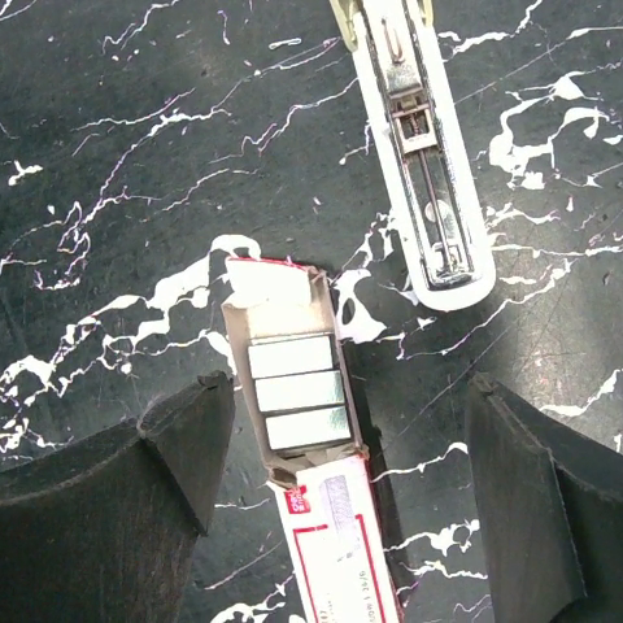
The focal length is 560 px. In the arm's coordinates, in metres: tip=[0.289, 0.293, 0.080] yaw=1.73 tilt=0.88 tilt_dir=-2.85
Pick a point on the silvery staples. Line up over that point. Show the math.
Silvery staples: pixel (297, 390)
Spot straight below the gripper: (378, 362)
Error right in the picture ~ -0.030 m
Error up in the picture ~ -0.010 m
Picture right, in the arm's axes = (cos(yaw), sin(yaw)) = (cos(1.73), sin(1.73)) = (-0.159, 0.987)
Picture up, in the arm's axes = (-sin(yaw), cos(yaw)) = (-0.987, -0.159)
Move = error right * picture right + error up * picture up = -0.030 * (-0.159, 0.987) + (-0.010) * (-0.987, -0.159) = (0.015, -0.028) m
Target = tip + move = (0.289, 0.293) + (0.015, -0.028) = (0.304, 0.265) m
Distance to move = sqrt(0.015**2 + (-0.028)**2) = 0.032 m
Lined up before moving (within 0.02 m)? 0.032 >= 0.02, so no
